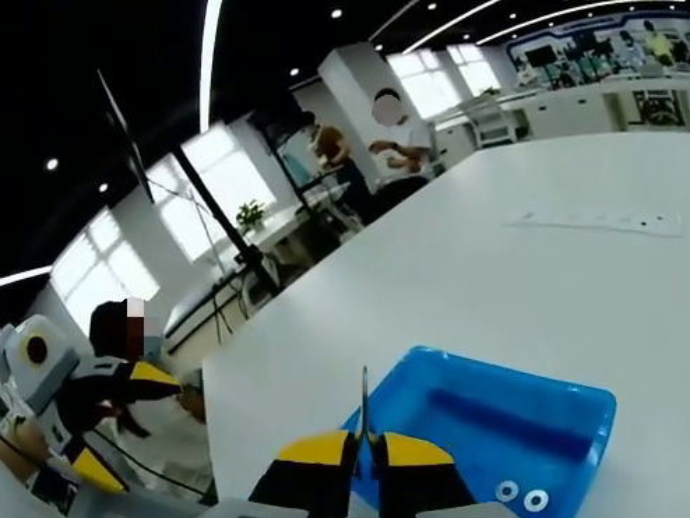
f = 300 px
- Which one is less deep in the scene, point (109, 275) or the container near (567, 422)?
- the container near (567, 422)
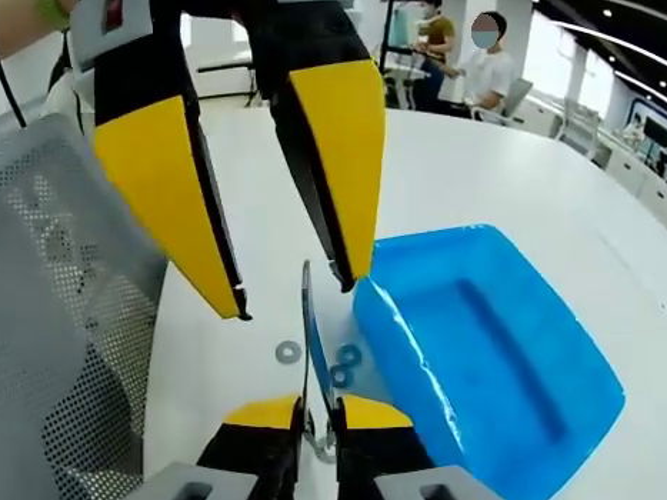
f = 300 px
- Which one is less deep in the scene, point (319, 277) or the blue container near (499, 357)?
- the blue container near (499, 357)
